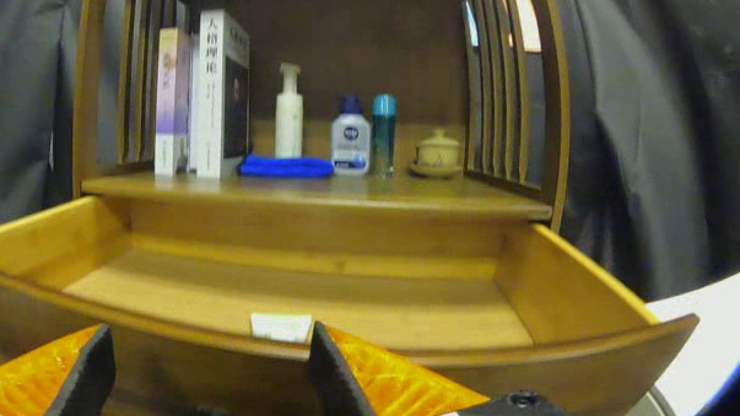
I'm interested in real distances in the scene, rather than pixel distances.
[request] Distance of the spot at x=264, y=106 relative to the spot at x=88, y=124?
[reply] The distance separating the spot at x=88, y=124 and the spot at x=264, y=106 is roughly 37.1 centimeters.
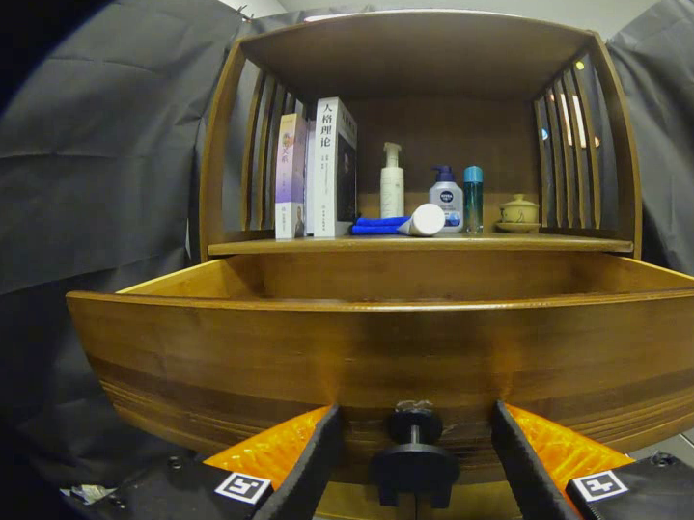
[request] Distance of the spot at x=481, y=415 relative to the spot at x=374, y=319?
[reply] The distance separating the spot at x=374, y=319 and the spot at x=481, y=415 is roughly 7.8 centimeters.
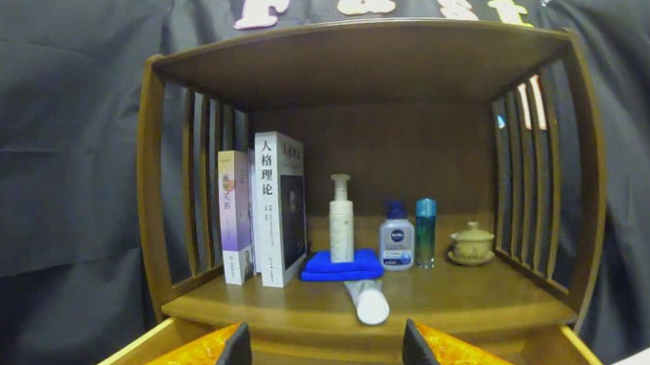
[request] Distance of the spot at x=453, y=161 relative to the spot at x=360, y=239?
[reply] The distance separating the spot at x=360, y=239 and the spot at x=453, y=161 is roughly 27.5 centimeters.
